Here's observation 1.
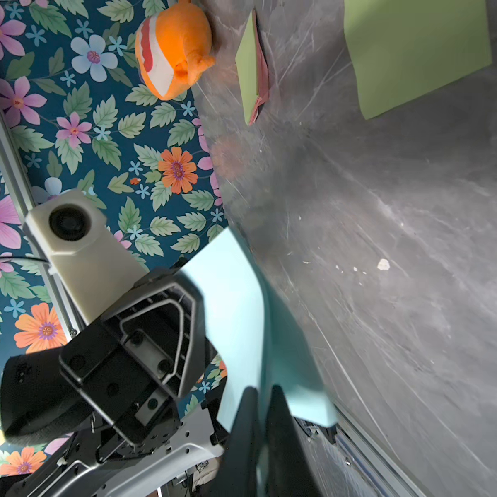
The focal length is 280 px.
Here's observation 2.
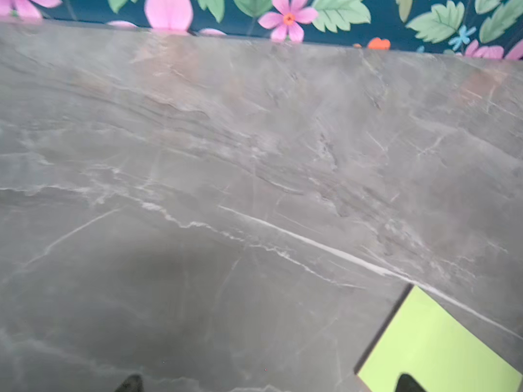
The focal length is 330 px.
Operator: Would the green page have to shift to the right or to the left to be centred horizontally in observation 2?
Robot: left
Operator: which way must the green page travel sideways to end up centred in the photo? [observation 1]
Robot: left
